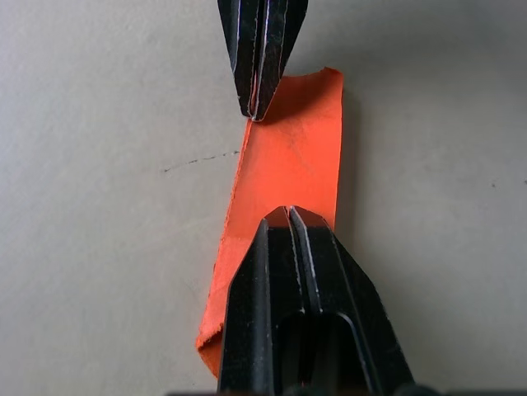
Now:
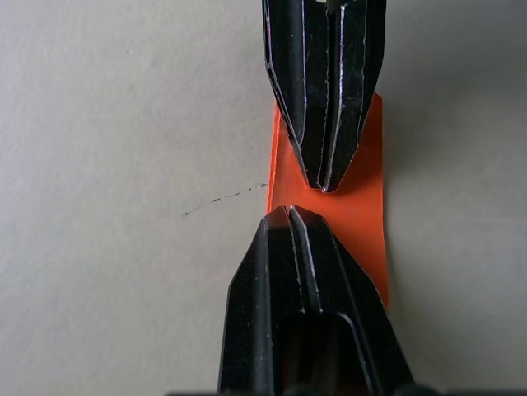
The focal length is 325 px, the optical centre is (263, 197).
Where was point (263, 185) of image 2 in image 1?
[235, 152]
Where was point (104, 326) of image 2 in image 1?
[82, 258]
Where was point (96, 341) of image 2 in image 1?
[73, 270]
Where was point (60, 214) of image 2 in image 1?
[51, 161]
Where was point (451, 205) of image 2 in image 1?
[396, 184]
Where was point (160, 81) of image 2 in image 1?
[155, 55]
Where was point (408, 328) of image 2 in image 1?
hidden
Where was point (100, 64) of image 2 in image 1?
[100, 35]
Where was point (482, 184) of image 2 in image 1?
[425, 169]
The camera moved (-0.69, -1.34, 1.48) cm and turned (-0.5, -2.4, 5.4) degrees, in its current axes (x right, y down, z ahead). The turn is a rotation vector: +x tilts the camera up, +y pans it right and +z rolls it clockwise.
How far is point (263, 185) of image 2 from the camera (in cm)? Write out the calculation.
Same point in image 1: (235, 152)
Lens distortion: small
Corrected for the turn = (235, 152) rotated by (0.5, 2.4, -5.4) degrees = (244, 151)
Disparity in y = 151 - 185 = -34 px
Pixels from centre = 151 - 197 = -46 px
Depth = (focal length * move down - pixels from centre * move ahead) / disparity = (325 * (-1.34) - (-46) * 1.48) / (-34) = (-435.5 - (-68.08)) / (-34) = -367.42 / (-34) = 10.8 cm
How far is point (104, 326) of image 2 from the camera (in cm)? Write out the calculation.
Same point in image 1: (82, 258)
Lens distortion: small
Corrected for the turn = (82, 258) rotated by (0.5, 2.4, -5.4) degrees = (106, 270)
Disparity in y = 270 - 326 = -56 px
Pixels from centre = 270 - 197 = 73 px
Depth = (focal length * move down - pixels from centre * move ahead) / disparity = (325 * (-1.34) - 73 * 1.48) / (-56) = (-435.5 - 108.04) / (-56) = -543.54 / (-56) = 9.7 cm
